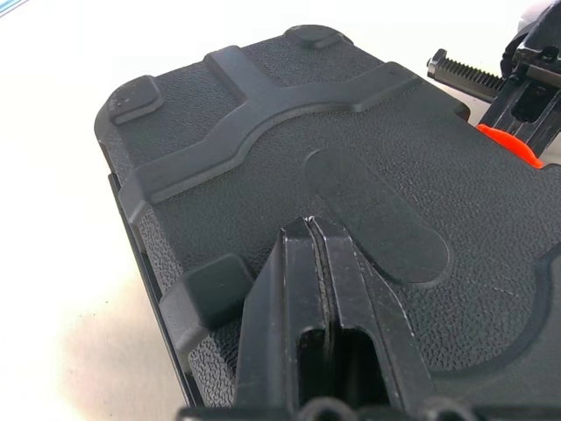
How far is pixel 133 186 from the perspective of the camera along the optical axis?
127mm

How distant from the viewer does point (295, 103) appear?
0.475 ft

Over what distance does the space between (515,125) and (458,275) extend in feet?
0.282

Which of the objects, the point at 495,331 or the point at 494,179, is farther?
the point at 494,179

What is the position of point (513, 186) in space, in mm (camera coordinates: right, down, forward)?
(82, -9, 120)

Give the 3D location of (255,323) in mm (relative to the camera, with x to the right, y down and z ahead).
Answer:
(-5, 21, 64)

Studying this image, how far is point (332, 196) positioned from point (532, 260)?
6.4 centimetres

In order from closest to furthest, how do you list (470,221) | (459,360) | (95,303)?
(459,360) → (470,221) → (95,303)

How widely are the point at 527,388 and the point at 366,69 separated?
0.474 feet

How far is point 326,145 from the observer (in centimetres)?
13.2

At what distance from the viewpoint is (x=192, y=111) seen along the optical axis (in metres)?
0.154

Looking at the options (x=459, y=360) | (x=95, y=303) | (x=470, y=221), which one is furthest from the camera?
(x=95, y=303)

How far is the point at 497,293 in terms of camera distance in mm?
97

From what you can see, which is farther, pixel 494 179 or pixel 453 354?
pixel 494 179

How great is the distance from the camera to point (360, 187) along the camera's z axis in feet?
0.394

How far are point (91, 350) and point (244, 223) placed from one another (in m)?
0.091

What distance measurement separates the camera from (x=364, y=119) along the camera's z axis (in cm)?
14.2

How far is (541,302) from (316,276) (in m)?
0.070

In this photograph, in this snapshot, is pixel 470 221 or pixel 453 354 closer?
pixel 453 354

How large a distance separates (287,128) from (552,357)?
110 mm

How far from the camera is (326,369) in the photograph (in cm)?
6.1

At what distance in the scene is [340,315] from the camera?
0.061m

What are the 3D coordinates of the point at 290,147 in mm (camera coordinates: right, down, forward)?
(4, -24, 132)
